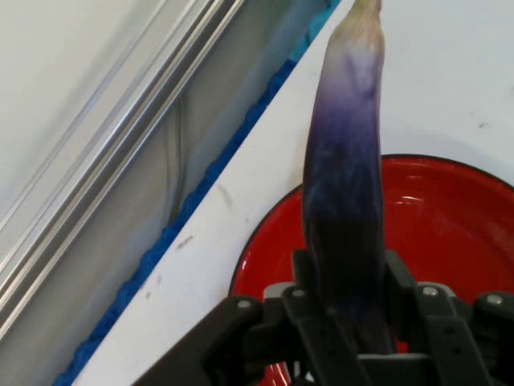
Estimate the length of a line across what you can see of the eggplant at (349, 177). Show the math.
True size ≈ 2.4 cm
Edges: (303, 179), (381, 176)
Apparent size = √((381 − 303)² + (179 − 176)²) = 78 px
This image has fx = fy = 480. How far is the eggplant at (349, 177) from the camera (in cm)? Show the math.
Depth = focal length × true size ÷ apparent size = 480 × 2.4 ÷ 78 = 14.8 cm
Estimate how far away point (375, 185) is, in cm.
15.3
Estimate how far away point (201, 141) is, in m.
0.774
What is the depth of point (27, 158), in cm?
50.2
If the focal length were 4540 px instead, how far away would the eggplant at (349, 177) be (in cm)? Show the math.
Depth = focal length × true size ÷ apparent size = 4540 × 2.4 ÷ 78 = 139.7 cm
